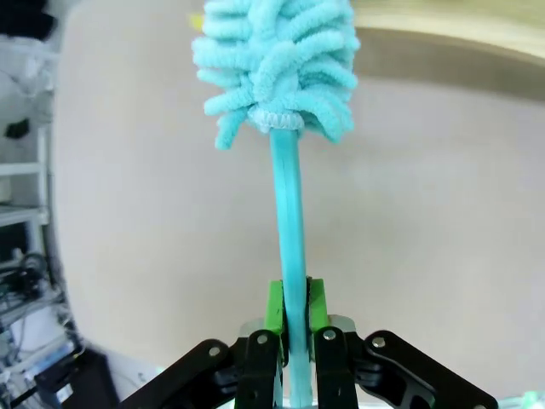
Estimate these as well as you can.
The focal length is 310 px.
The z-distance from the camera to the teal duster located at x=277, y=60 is 10.9 centimetres.
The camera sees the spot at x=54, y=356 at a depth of 139.4 centimetres.
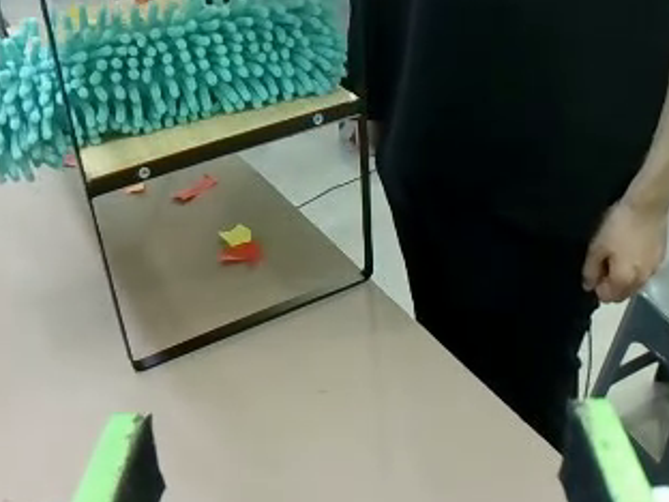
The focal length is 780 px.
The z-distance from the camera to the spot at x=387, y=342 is 57.5 centimetres.
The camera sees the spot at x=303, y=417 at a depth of 51.9 centimetres.
